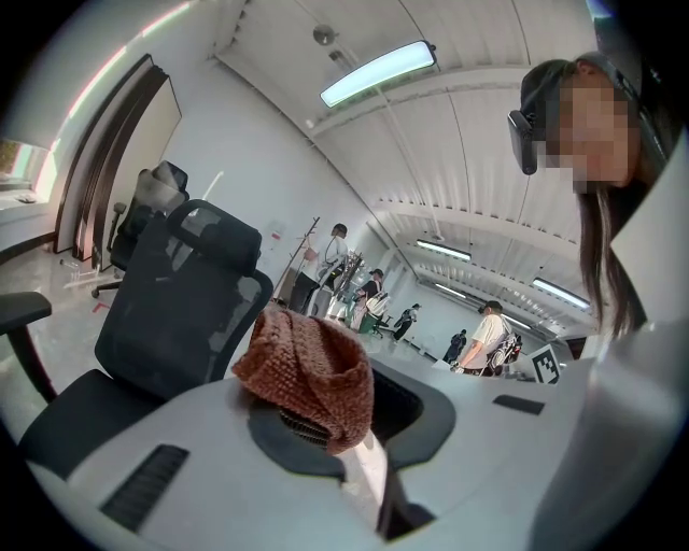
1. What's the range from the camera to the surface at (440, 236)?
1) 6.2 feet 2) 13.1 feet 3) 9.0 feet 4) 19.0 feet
3) 9.0 feet
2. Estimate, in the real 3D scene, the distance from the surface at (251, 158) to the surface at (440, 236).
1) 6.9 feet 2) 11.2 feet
2) 11.2 feet
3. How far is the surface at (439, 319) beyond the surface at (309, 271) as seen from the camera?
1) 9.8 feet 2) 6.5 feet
1) 9.8 feet
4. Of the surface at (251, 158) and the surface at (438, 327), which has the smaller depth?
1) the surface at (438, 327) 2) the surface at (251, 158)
2) the surface at (251, 158)
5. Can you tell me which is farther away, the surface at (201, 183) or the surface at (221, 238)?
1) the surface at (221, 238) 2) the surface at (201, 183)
2) the surface at (201, 183)
